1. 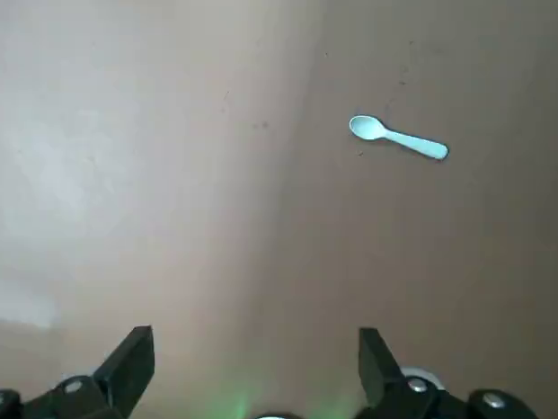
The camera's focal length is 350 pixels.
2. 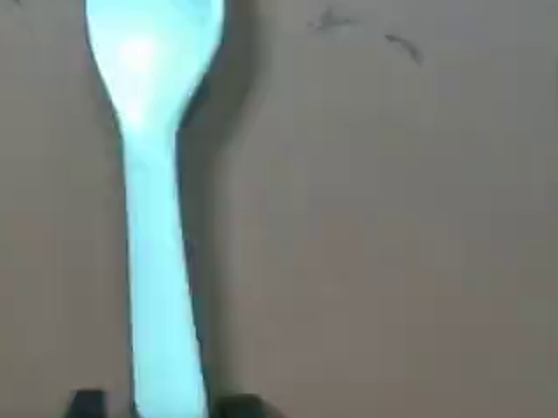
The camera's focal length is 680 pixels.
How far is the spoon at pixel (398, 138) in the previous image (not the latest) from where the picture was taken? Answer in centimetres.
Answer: ~52.4 cm
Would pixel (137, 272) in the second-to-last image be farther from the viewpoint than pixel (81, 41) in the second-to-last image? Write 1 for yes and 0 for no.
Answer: 1
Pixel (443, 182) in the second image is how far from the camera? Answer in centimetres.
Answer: ~13.0 cm
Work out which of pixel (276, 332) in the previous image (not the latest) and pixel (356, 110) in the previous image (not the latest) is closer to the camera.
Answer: Pixel (356, 110) in the previous image (not the latest)
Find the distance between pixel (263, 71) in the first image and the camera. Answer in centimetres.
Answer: ~51.1 cm
